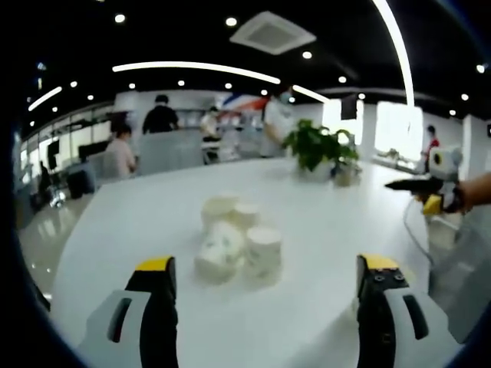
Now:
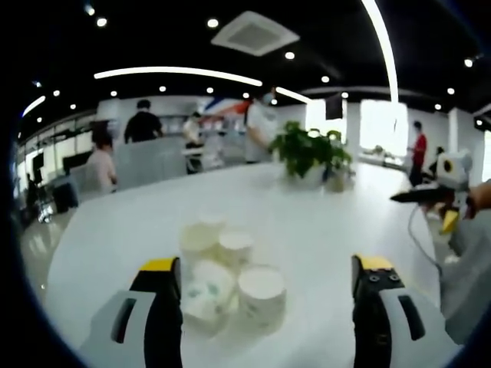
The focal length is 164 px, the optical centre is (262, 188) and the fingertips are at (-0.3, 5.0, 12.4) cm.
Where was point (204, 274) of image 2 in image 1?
[219, 230]
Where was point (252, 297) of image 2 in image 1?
[256, 242]
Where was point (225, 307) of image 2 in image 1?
[234, 260]
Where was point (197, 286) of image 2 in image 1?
[213, 239]
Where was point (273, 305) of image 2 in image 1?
[272, 254]
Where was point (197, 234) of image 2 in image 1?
[216, 204]
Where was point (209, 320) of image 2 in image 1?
[220, 266]
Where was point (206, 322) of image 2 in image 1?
[218, 267]
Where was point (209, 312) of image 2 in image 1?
[220, 260]
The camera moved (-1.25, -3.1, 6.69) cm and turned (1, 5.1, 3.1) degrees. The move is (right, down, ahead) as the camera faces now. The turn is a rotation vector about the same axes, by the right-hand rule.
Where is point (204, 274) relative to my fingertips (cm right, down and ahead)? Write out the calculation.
Same point in image 1: (219, 230)
Lens distortion: too large to triangulate
Estimated depth ≈ 17.9 cm
Right of the camera ≈ -7.4 cm
Down from the camera ≈ 10.9 cm
From the fingertips = (right, down, depth) − fingertips = (-7.4, 10.9, 17.9) − (-0.3, 5.0, 12.4) = (-7.1, 5.9, 5.5) cm
Would closing now pinch that exact spot? no
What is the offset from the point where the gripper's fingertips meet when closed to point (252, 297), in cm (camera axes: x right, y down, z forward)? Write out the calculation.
Same point in image 1: (256, 242)
Lens distortion: too large to triangulate
Estimated depth ≈ 13.3 cm
Right of the camera ≈ -1.0 cm
Down from the camera ≈ 10.5 cm
From the fingertips = (right, down, depth) − fingertips = (-1.0, 10.5, 13.3) − (-0.3, 5.0, 12.4) = (-0.7, 5.5, 0.9) cm
Would closing now pinch that exact spot? no
